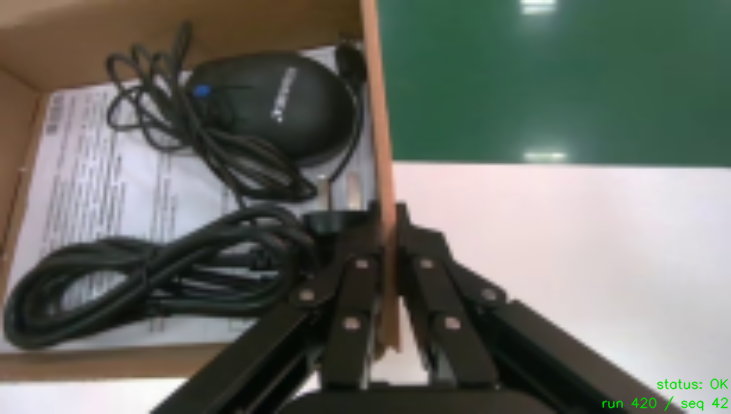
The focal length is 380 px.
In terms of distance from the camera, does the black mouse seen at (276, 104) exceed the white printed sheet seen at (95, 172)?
No.

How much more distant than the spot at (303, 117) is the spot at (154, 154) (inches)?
1.5

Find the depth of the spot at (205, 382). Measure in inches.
2.9

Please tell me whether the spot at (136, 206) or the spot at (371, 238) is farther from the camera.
spot at (136, 206)

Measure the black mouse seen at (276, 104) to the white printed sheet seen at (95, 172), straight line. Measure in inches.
5.3

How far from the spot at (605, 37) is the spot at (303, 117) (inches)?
14.9

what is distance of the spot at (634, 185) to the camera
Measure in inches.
13.8

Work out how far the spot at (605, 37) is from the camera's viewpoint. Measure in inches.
15.7

